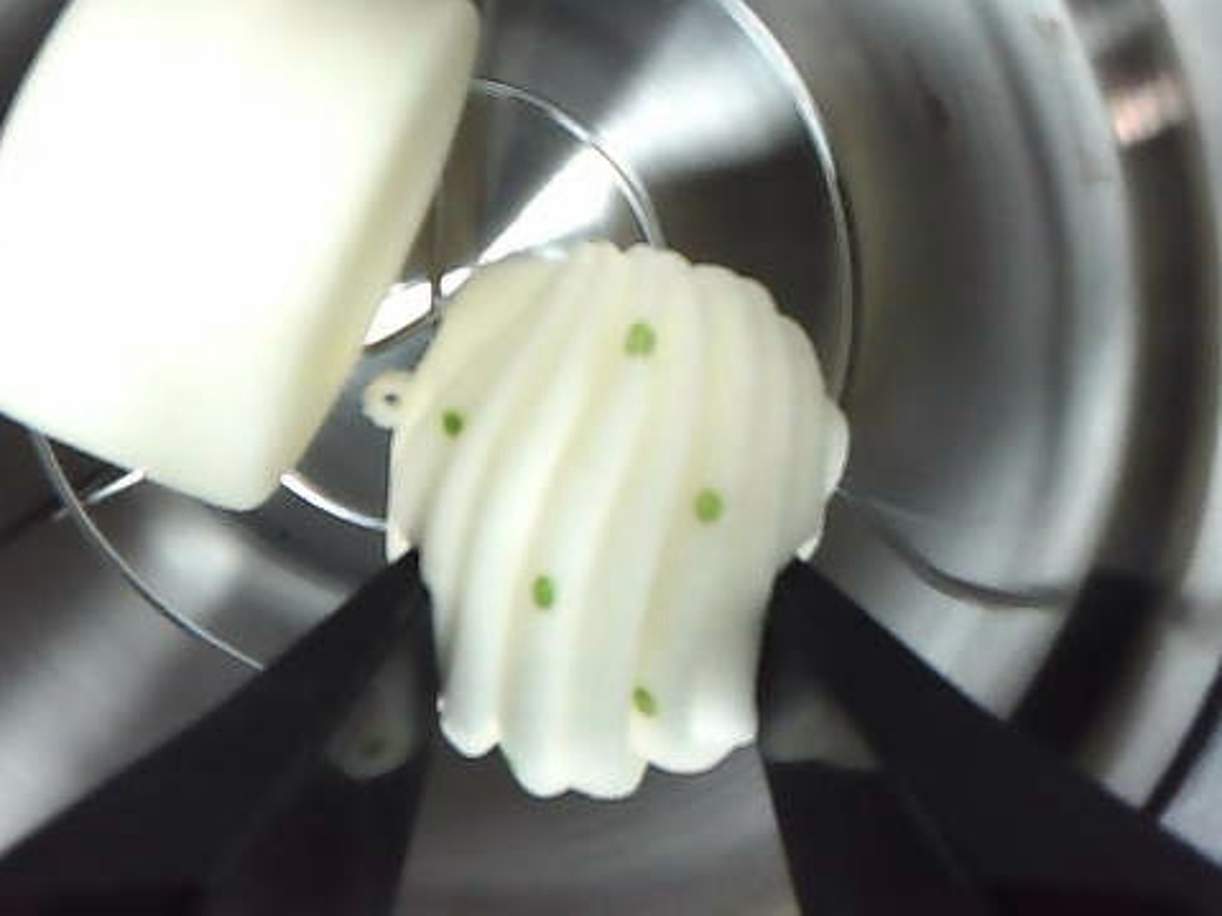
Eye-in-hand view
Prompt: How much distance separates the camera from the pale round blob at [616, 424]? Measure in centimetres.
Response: It's about 10.9 centimetres away.

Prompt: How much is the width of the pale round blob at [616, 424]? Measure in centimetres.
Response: 4.5 centimetres or so.

